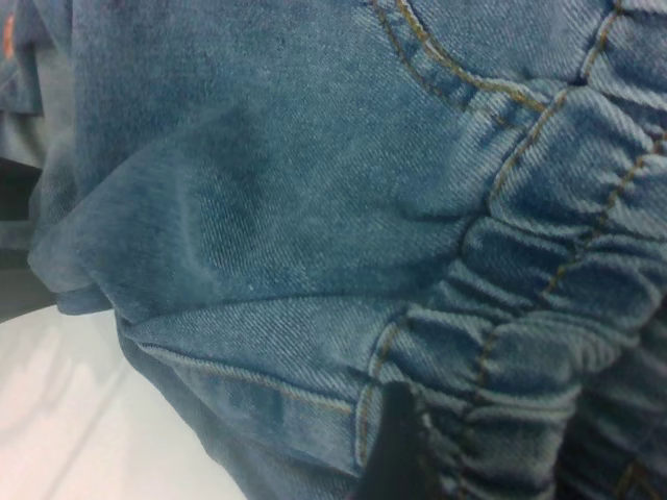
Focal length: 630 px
[INFO] depth at the point at (32, 479): 0.34 m
[INFO] viewer distance to the point at (31, 482): 0.34 m
